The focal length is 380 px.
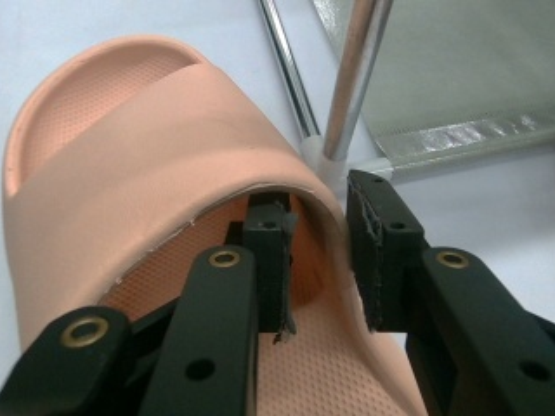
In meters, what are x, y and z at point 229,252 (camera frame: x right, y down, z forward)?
(-0.010, 0.009, 0.078)

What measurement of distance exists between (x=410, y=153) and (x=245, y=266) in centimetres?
12.8

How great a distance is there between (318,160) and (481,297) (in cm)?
10.7

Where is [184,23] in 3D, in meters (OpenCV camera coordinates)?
(-0.055, -0.110, 0.225)

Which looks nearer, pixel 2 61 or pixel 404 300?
pixel 404 300

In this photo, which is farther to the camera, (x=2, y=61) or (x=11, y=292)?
(x=2, y=61)

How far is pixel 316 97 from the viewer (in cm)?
19.7

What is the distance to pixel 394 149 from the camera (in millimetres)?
177

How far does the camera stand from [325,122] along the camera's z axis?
19.0cm

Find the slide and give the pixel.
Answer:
(143, 155)

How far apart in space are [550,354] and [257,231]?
0.054m

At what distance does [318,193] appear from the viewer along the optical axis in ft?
0.319

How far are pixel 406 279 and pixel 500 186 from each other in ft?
0.409

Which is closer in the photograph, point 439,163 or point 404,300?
point 404,300

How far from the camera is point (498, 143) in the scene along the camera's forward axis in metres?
0.176

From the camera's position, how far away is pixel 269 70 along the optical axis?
0.677 feet

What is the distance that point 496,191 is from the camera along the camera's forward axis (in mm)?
172

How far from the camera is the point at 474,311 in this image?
60 millimetres
